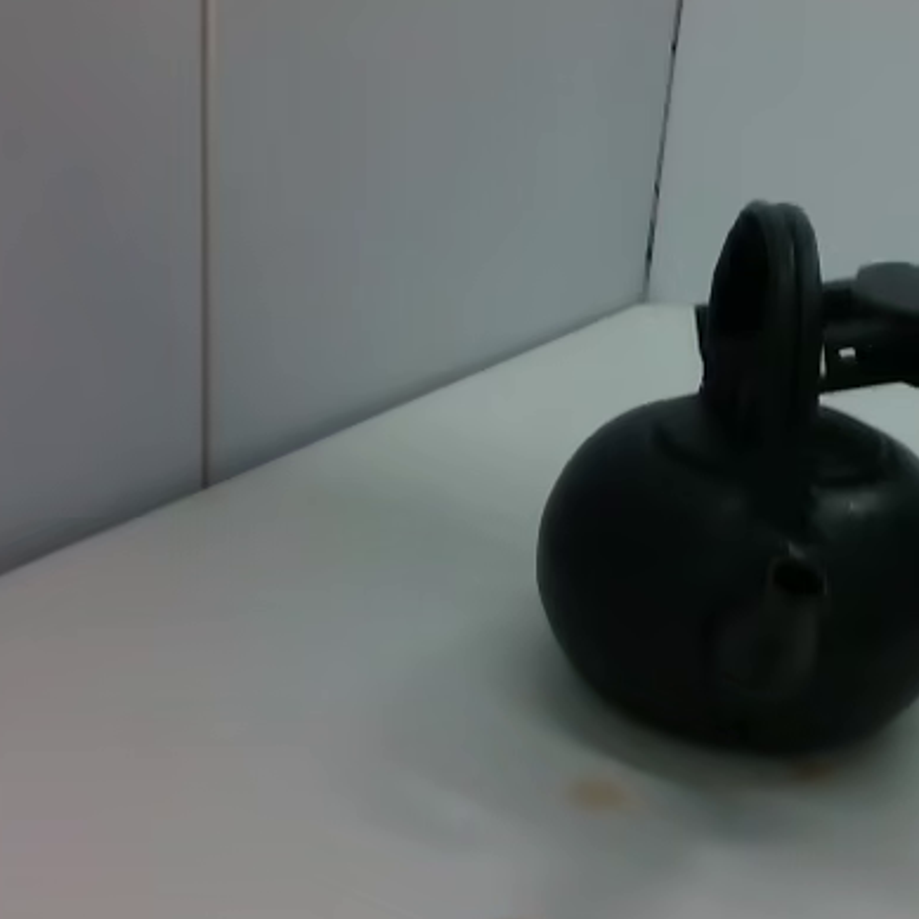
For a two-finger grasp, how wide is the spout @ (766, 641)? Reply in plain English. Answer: The spout @ (766, 641): about 2.5 cm.
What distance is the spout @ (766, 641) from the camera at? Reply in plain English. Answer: Estimated at 36.0 cm.
